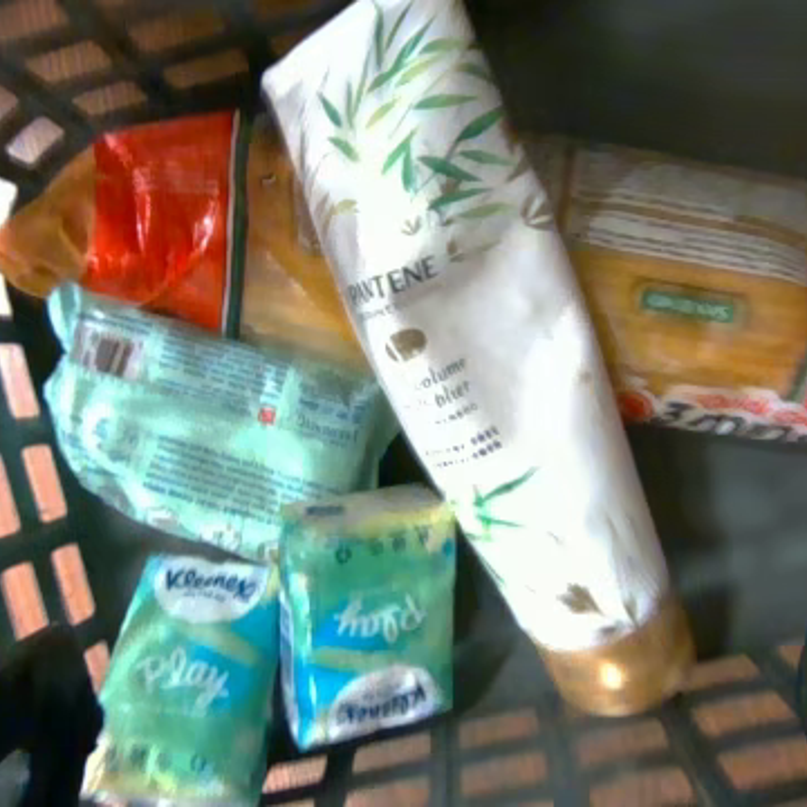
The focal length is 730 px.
Prompt: whats the distance to the orange pasta bag located at (783, 292) from the gripper fingers
In millimetres, please. Roughly is fine. Reply in plain English.
Response: 165 mm from the fingertips.

Prompt: whats the distance to the Pantene tube located at (469, 314) from the gripper fingers
In millimetres, please. Roughly is fine. Reply in plain English.
Response: 116 mm from the fingertips.

Prompt: whats the distance to the mint wipes packet located at (198, 438) from the gripper fingers
In millimetres, please. Roughly is fine. Reply in plain English.
Response: 159 mm from the fingertips.

